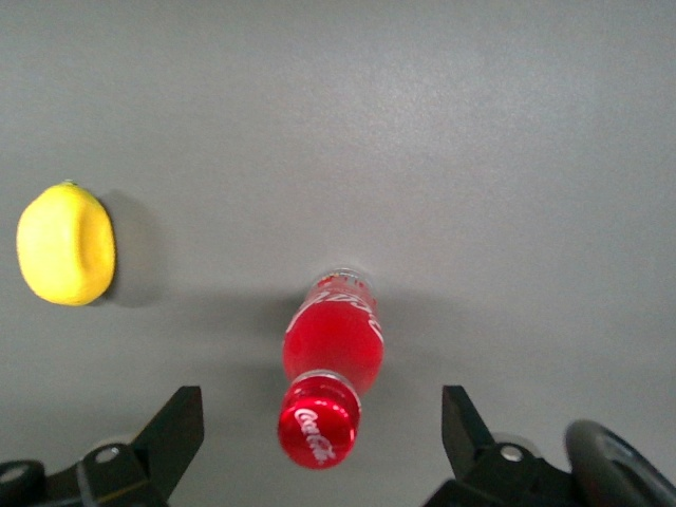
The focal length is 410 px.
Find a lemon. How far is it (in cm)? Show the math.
Position in the image: (64, 231)
Edge pixels: (66, 181), (66, 304)
Apparent span = 304 - 181 = 123 px
Real span ≈ 8.5 cm
Depth = focal length · real span / apparent span = 410 · 8.5 / 123 = 28.3 cm
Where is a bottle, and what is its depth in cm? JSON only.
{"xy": [332, 349], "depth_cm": 16.8}
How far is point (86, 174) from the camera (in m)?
0.301
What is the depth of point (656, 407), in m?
0.312
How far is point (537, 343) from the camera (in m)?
0.308
